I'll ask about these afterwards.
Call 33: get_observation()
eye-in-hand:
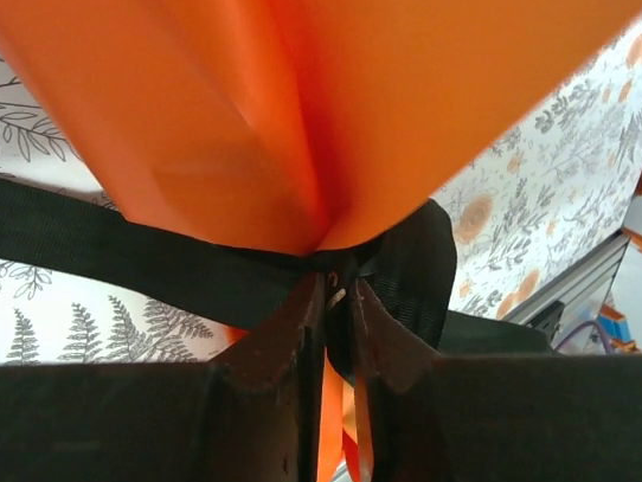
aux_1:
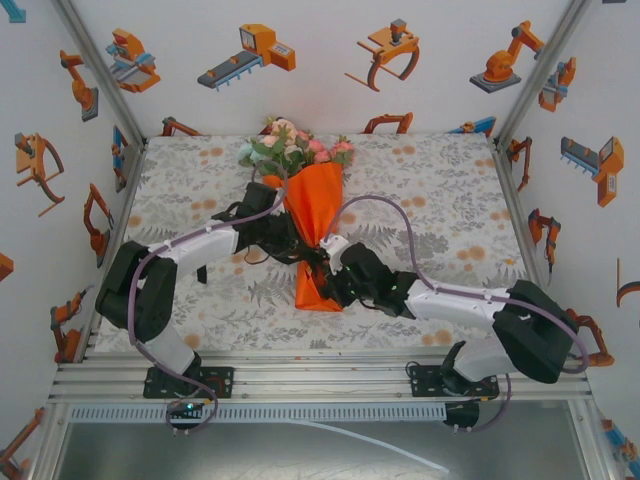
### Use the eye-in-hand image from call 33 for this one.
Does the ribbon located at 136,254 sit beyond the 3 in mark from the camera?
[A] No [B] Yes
B

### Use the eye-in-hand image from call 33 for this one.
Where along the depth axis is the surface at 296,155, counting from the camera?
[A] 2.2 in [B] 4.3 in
B

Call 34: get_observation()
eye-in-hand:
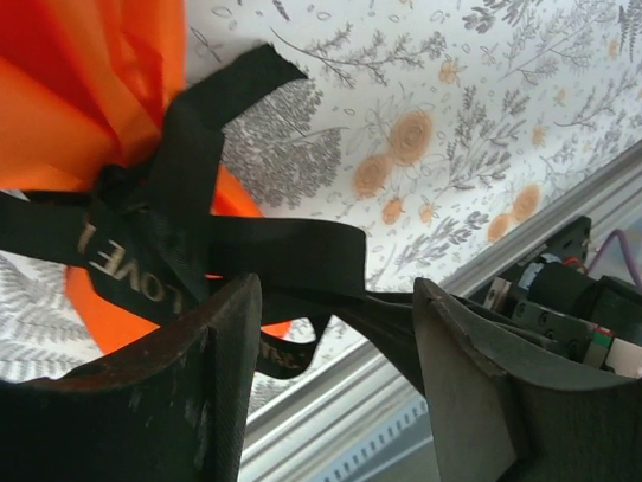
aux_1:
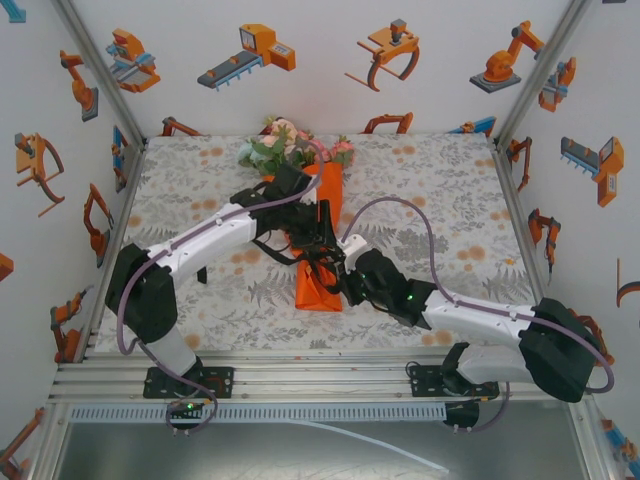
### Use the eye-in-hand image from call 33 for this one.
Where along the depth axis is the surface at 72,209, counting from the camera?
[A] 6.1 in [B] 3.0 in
A

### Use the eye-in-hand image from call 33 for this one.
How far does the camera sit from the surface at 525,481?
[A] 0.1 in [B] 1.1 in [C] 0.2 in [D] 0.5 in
B

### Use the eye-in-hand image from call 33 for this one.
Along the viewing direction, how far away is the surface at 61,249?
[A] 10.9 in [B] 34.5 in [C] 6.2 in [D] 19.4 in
C

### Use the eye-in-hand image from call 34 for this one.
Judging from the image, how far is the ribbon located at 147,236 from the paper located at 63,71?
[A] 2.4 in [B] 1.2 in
A

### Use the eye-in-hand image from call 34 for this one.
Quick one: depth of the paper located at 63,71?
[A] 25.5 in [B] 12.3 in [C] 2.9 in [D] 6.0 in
D

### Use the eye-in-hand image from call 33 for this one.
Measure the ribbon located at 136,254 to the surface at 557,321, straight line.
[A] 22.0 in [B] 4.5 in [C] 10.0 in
A

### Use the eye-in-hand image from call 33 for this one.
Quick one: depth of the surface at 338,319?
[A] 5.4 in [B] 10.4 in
A

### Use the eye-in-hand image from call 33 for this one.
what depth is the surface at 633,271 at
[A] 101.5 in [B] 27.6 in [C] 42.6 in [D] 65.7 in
B

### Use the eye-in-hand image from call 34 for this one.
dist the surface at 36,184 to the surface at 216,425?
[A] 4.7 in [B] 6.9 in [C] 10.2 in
A

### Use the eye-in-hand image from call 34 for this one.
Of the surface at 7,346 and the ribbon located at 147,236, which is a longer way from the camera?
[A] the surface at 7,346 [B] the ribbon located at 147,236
A

